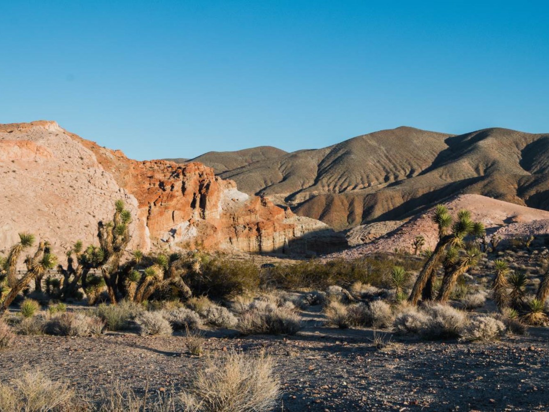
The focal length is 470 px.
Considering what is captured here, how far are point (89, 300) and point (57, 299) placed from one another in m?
1.63

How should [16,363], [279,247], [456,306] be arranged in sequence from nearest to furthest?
1. [16,363]
2. [456,306]
3. [279,247]

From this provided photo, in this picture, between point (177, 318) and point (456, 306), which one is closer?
point (177, 318)

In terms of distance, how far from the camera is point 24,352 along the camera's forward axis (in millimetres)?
9446

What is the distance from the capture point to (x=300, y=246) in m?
53.5

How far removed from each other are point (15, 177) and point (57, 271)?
11868mm

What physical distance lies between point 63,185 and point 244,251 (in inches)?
774

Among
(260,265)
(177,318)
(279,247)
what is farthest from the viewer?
(279,247)

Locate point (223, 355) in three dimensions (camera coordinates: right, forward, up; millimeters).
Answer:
(-858, 7926, -2528)

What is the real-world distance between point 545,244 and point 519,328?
29.1m

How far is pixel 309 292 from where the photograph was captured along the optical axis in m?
22.3

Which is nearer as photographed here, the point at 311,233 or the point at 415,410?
the point at 415,410

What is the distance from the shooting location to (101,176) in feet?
128

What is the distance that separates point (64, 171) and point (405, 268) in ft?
87.3

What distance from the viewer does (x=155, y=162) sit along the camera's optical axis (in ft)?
156

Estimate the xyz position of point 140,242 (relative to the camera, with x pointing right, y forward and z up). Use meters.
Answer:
(-10.51, 36.55, -2.82)

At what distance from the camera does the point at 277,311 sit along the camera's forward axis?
12.3m

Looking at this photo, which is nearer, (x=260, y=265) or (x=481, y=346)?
(x=481, y=346)

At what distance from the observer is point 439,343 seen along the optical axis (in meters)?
9.81

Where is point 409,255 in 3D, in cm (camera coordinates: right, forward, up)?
(1106, 3859, -407)

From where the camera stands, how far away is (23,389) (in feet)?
16.7

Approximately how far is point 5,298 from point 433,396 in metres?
13.9

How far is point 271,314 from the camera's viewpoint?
39.5ft
